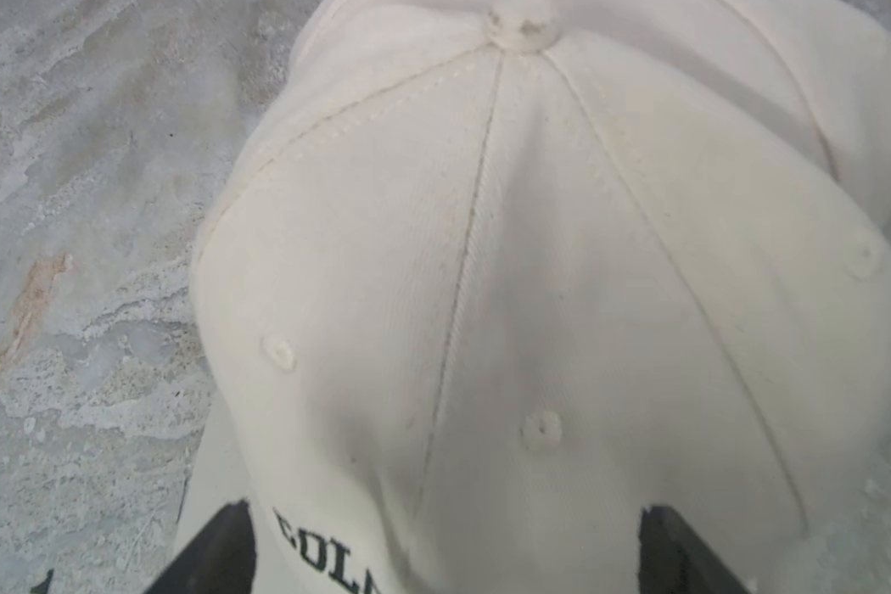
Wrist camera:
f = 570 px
Along the gripper's pointing direction, the fabric seen at (544, 134) lies ahead of the fingertips by 48 mm.
For the arm to point straight at the fabric seen at (544, 134), its up/down shift in the gripper's own frame is 49 mm up.
Relative to the gripper, the fabric seen at (544, 134) is on the right.
